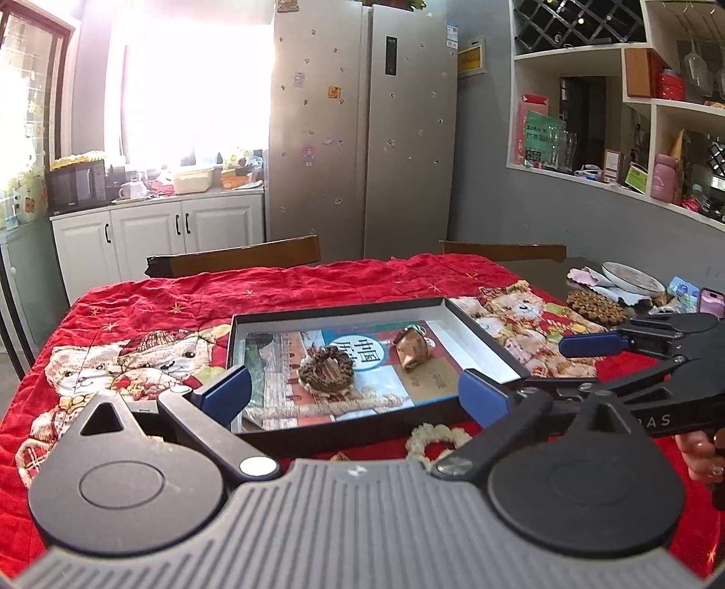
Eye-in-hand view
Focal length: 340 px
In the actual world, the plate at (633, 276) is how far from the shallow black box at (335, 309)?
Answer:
829 millimeters
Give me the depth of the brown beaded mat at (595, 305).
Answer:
597 millimeters
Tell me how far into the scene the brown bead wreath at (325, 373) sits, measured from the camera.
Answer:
366 millimeters
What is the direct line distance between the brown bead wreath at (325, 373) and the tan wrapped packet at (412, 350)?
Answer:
106 millimeters
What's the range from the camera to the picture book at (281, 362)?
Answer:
397 millimeters
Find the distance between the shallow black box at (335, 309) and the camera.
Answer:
471 millimeters
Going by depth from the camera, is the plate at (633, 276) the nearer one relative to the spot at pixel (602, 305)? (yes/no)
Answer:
No
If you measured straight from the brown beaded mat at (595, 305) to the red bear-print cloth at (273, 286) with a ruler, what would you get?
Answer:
667 millimeters
